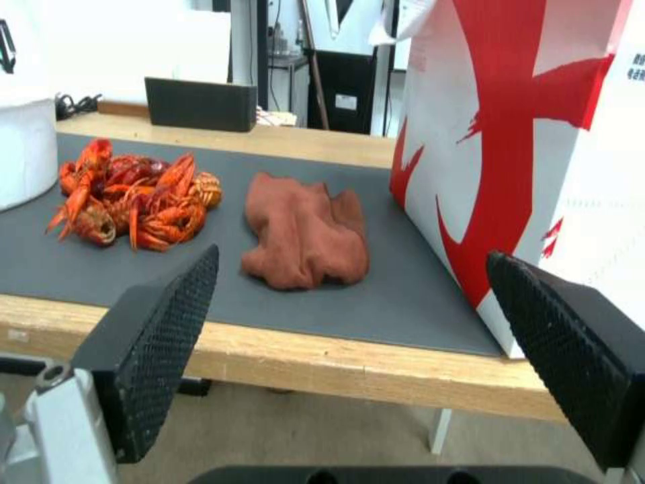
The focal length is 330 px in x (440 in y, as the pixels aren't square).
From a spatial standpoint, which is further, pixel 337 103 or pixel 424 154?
pixel 337 103

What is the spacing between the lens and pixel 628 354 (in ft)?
0.236

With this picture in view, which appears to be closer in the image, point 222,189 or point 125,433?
point 125,433

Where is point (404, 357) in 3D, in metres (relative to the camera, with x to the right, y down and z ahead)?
(0.061, 0.064, 0.245)

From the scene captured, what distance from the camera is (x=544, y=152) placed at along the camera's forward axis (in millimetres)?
215

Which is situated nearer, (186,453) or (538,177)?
(538,177)

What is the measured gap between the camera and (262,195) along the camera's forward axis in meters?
0.386

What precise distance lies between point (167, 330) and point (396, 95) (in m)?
2.726

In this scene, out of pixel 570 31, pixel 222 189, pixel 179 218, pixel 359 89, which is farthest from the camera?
pixel 359 89

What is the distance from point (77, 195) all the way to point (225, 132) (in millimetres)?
449

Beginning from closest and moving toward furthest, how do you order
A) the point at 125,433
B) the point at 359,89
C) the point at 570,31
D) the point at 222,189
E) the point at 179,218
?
the point at 125,433, the point at 570,31, the point at 179,218, the point at 222,189, the point at 359,89

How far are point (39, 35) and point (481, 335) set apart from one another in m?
1.086

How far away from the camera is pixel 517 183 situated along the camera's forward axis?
0.237 meters

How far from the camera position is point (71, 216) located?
34.1 cm

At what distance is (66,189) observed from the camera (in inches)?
14.23

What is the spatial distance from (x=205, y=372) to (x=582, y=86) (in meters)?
0.281

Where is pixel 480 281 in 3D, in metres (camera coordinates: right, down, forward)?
(0.135, 0.025, 0.279)

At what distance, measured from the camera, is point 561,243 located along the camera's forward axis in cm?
21.5

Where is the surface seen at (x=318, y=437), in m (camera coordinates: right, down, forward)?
(-0.012, 0.476, 1.067)

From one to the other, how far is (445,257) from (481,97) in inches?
4.80

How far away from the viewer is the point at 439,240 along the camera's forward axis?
0.349 meters

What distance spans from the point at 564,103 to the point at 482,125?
0.239 ft

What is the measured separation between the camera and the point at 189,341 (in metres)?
0.099
